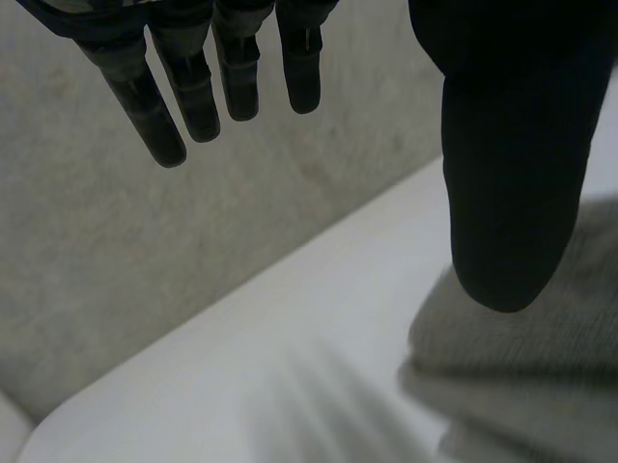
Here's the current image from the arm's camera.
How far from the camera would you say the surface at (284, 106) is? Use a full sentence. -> Relative to the camera, the surface at (284, 106) sits at a depth of 0.658 m.
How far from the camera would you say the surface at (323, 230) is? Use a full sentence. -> Relative to the camera, the surface at (323, 230) sits at a depth of 0.708 m.
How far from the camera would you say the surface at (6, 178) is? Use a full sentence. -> Relative to the camera, the surface at (6, 178) sits at a depth of 0.534 m.
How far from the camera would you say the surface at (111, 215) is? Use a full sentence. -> Relative to the camera, the surface at (111, 215) sits at a depth of 0.586 m.
